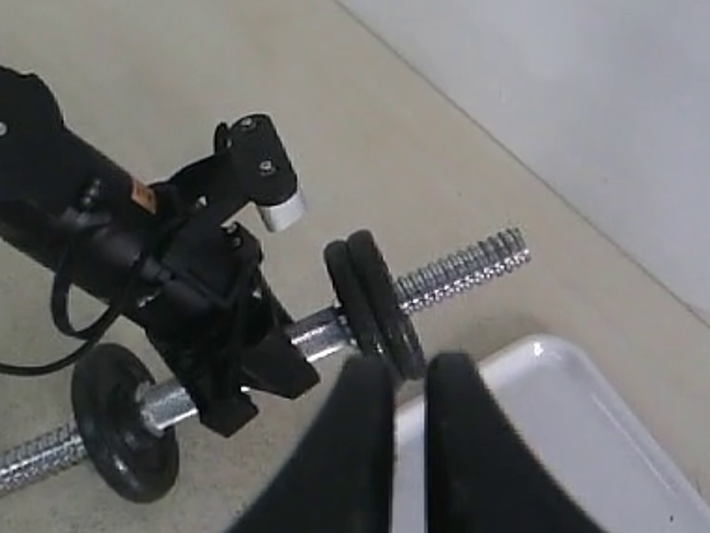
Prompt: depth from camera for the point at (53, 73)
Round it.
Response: 77 centimeters

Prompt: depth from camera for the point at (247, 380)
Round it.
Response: 48 centimeters

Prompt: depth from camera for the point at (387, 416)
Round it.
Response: 10 centimeters

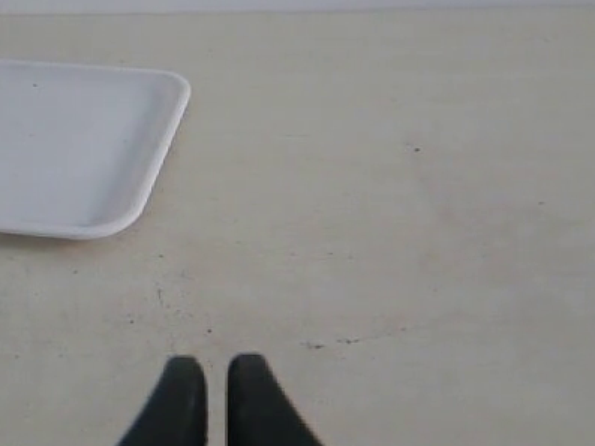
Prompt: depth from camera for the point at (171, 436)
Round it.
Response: 9 centimeters

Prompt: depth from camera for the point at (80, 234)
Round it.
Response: 40 centimeters

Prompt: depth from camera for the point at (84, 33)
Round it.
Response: 62 centimeters

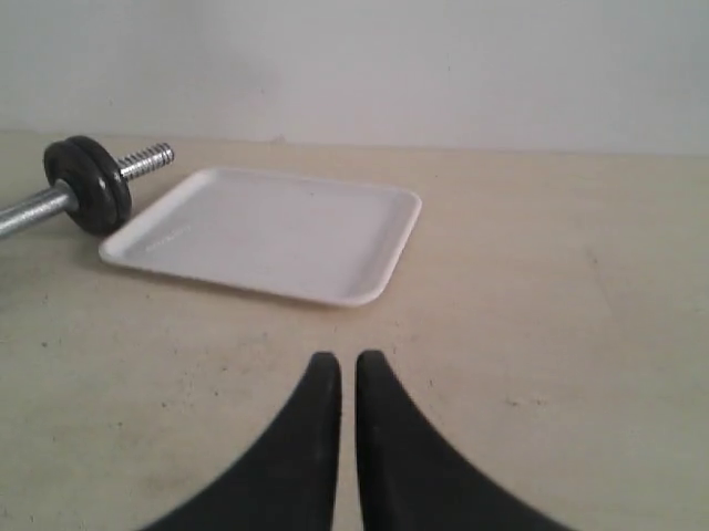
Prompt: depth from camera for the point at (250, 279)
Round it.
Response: 46 centimeters

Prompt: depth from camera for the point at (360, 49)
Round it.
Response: 62 centimeters

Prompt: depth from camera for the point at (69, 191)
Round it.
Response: 50 centimeters

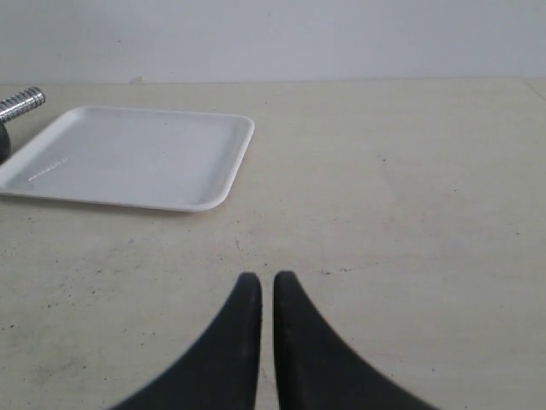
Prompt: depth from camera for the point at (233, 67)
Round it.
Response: 64 centimeters

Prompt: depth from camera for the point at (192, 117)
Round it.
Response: 56 centimeters

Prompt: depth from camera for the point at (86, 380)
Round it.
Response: 28 centimeters

